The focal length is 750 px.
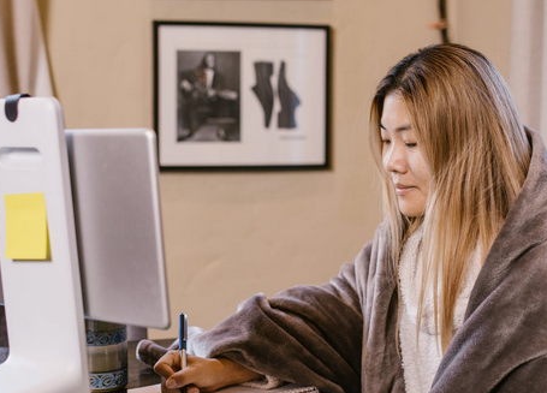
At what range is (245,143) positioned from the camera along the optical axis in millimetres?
2766

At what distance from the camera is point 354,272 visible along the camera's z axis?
178cm

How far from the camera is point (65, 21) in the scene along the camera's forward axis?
105 inches

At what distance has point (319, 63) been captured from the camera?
2.79 meters

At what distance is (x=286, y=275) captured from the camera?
2.84 metres

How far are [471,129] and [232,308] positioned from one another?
1.53m

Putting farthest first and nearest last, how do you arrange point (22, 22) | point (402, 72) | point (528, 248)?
1. point (22, 22)
2. point (402, 72)
3. point (528, 248)

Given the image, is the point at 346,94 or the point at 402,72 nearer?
the point at 402,72

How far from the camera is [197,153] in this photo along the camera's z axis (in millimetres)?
2733

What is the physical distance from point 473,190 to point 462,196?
3 cm

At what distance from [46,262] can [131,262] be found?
0.14 meters

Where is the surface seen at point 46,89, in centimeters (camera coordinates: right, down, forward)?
(-77, -36, 258)

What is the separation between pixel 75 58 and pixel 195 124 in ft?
1.55

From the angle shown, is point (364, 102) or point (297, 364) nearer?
point (297, 364)

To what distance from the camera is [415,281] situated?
165 centimetres

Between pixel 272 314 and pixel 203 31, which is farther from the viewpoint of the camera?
pixel 203 31

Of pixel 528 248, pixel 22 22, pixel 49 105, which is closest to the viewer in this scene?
pixel 49 105

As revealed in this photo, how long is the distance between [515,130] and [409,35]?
1469 mm

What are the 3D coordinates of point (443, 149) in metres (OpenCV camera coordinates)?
(0.34, -0.09, 1.49)

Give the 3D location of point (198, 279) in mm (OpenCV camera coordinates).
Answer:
(-274, 306, 2775)

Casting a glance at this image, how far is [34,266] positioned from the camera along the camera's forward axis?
3.61 feet

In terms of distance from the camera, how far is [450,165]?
148 centimetres

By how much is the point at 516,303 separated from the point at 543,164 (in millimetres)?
276
